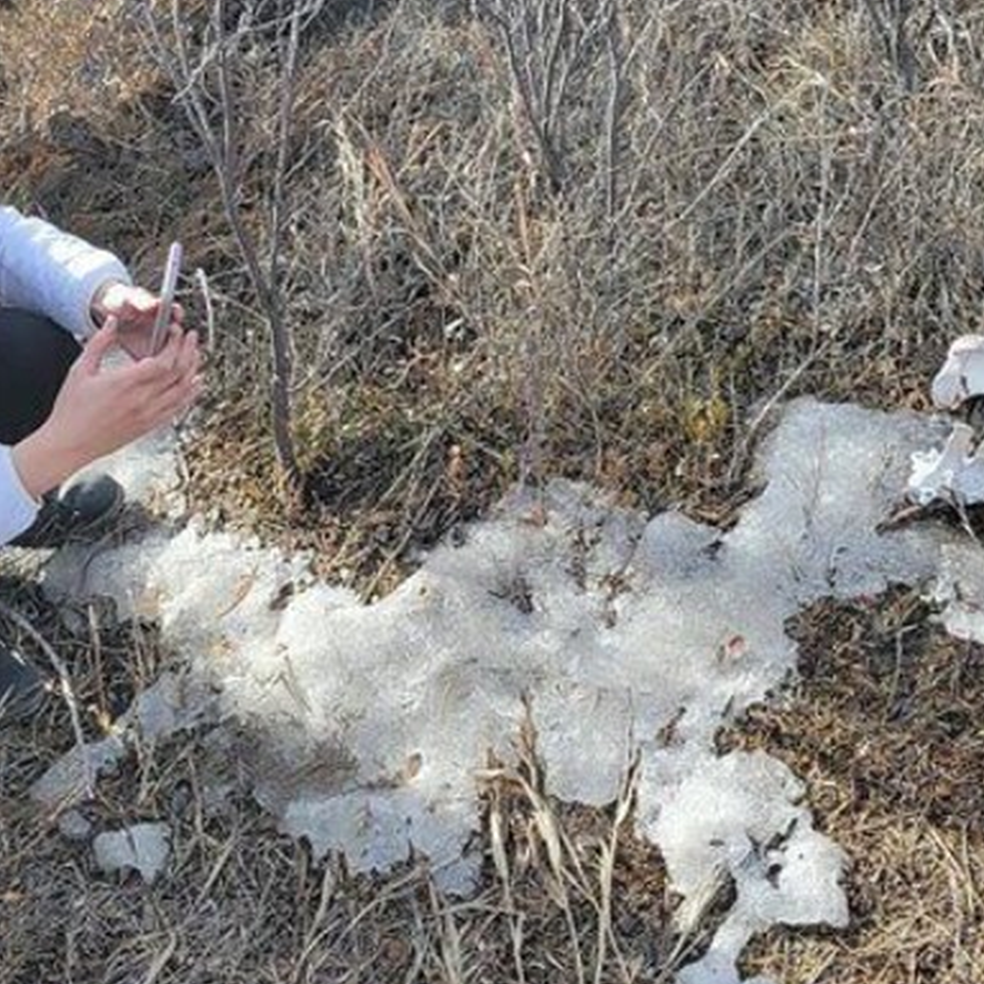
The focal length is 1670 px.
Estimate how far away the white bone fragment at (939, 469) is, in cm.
241.8
